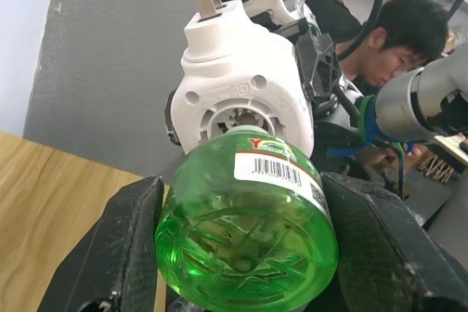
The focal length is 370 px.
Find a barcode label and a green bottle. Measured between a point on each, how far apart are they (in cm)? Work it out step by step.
Barcode label: at (259, 167), depth ≈ 8.4 cm
Green bottle: at (246, 241), depth ≈ 8.5 cm
Difference across the image ≈ 1.8 cm
Depth difference = 8.5 - 8.4 = 0.1 cm
Straight-line distance = √(difference across the image² + depth difference²) = √(1.8² + 0.1²) = 1.8 cm
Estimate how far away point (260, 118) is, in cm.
12.8
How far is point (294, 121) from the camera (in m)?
0.129
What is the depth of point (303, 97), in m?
0.130
